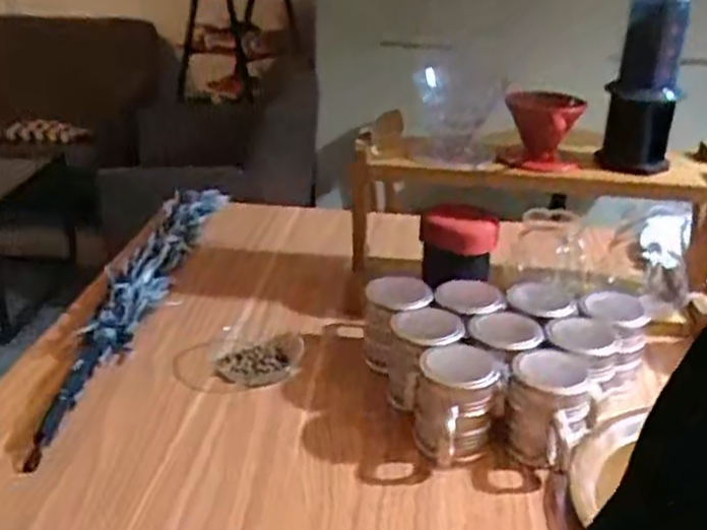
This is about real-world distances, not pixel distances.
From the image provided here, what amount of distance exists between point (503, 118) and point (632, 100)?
14.4 cm

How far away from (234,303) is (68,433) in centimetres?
30.3

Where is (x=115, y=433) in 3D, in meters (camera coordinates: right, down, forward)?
(-0.229, 0.161, 0.744)

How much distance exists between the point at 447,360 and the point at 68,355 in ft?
1.317

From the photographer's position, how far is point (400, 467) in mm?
712

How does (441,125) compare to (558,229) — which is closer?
(441,125)

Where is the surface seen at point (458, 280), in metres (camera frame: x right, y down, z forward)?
(0.116, 0.017, 0.859)

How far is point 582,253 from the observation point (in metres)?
0.949

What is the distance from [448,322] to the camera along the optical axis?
78.5 cm

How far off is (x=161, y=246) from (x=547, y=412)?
1.788 ft

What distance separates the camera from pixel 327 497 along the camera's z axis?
0.672 metres

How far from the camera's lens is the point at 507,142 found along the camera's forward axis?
945 mm

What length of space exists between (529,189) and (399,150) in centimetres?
16.0

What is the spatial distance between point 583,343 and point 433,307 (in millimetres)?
154

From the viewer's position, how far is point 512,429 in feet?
2.388

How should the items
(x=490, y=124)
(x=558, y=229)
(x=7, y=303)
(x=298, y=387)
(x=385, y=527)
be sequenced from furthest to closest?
(x=7, y=303), (x=558, y=229), (x=490, y=124), (x=298, y=387), (x=385, y=527)

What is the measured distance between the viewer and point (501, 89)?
88.2 cm

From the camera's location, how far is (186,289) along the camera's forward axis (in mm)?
1003

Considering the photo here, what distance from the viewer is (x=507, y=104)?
87.0cm

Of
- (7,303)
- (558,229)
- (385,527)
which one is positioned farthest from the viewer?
(7,303)

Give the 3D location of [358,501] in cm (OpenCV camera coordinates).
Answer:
(0.4, 20.2, 66.7)

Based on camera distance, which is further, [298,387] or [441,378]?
[298,387]

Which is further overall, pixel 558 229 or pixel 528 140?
pixel 558 229
